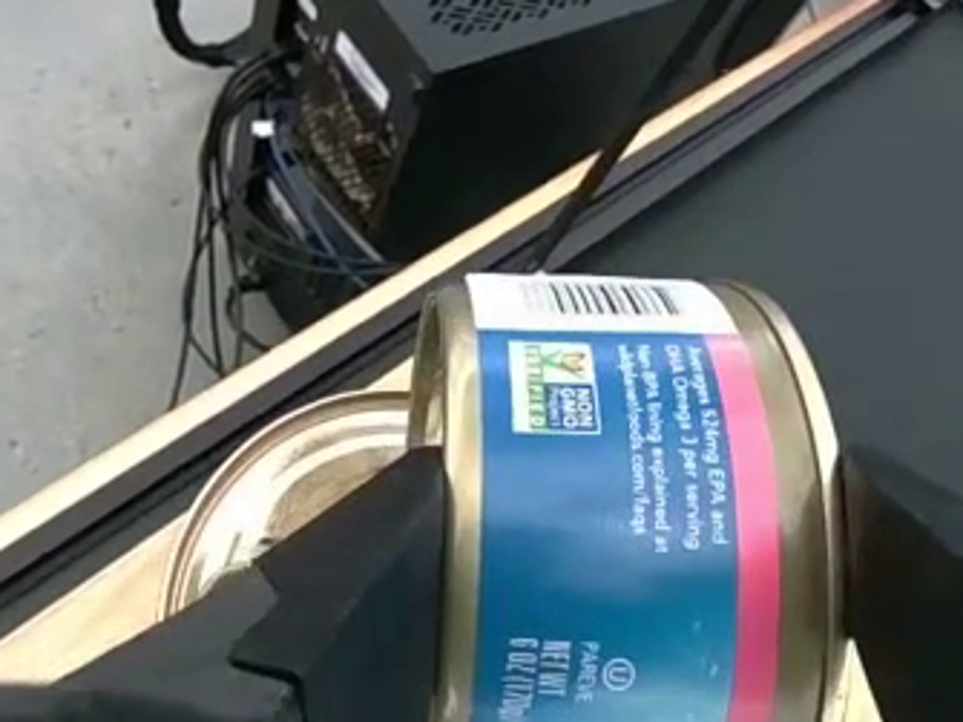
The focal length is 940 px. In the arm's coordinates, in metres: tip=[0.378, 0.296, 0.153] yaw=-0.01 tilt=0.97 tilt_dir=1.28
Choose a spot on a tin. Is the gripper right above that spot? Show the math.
Tin: pixel (628, 547)
Going straight down, the gripper lands at: (640, 503)
Offset right in the picture ≈ -0.007 m
Offset up in the picture ≈ -0.010 m
Picture right, in the arm's axes = (cos(yaw), sin(yaw)) = (cos(-0.01), sin(-0.01)) = (1.000, -0.010)
Picture up, in the arm's axes = (-sin(yaw), cos(yaw)) = (0.010, 1.000)
Move = offset right · picture right + offset up · picture up = -0.007 · (1.000, -0.010) + (-0.010) · (0.010, 1.000) = (-0.007, -0.010) m
Target = tip + move = (0.378, 0.296) + (-0.007, -0.010) = (0.371, 0.286) m
Length of the move = √((-0.007)² + (-0.010)²) = 0.012 m
Lined up (within 0.02 m)? 0.012 < 0.02, so yes
